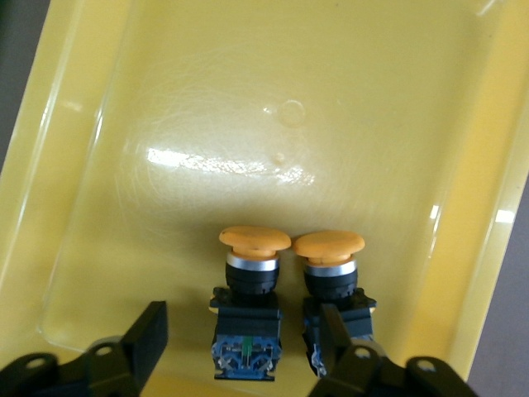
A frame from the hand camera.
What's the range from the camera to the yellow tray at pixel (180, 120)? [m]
0.188 meters
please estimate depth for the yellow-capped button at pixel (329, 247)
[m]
0.170 meters
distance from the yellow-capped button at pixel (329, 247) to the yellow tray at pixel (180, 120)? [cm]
11.2 centimeters
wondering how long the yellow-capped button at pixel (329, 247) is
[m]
0.037 meters
